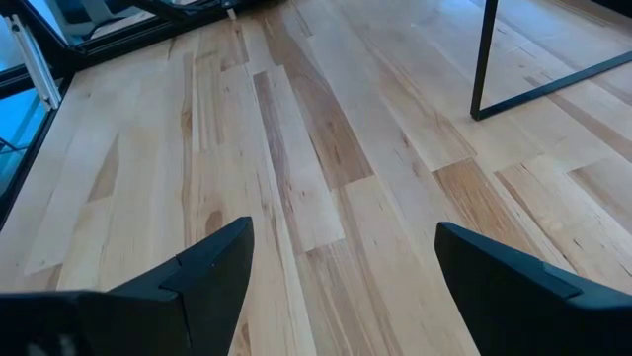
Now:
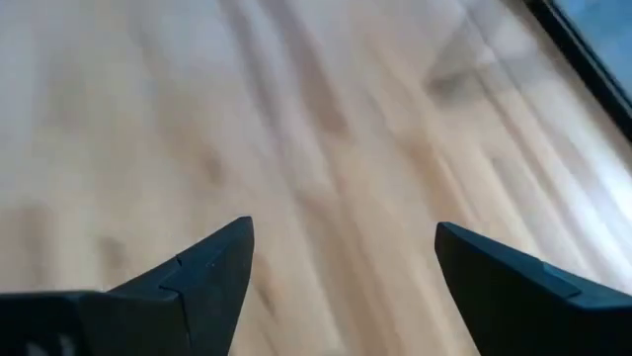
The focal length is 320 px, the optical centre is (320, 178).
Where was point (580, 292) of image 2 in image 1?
on the gripper
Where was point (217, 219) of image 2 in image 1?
hidden
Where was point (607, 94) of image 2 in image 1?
out of view
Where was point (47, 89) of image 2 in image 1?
[88, 164]
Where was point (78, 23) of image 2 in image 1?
[126, 111]
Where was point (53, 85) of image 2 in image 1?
[94, 161]
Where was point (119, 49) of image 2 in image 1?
[150, 125]
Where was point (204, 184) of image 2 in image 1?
[193, 234]
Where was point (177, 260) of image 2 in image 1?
on the gripper
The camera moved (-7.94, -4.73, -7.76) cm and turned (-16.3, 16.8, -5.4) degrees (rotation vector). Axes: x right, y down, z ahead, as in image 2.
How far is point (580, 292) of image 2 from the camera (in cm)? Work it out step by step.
Match in image 1: it moves with the camera, so can't triangulate
Estimated depth ≈ 6.1 cm
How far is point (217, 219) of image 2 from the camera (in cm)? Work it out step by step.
Match in image 1: hidden, so can't triangulate
Estimated depth ≈ 31.3 cm
